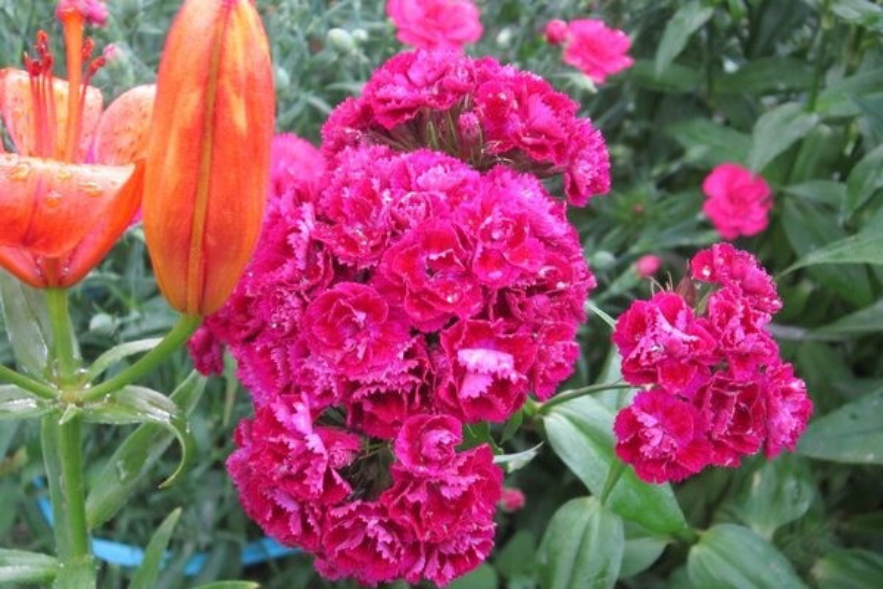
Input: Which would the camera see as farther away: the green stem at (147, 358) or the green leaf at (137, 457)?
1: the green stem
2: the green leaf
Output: 2
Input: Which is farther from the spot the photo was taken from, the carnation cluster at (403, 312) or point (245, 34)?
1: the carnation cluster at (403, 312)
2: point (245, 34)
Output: 1
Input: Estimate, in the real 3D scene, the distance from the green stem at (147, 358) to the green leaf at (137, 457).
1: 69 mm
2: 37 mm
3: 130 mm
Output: 1
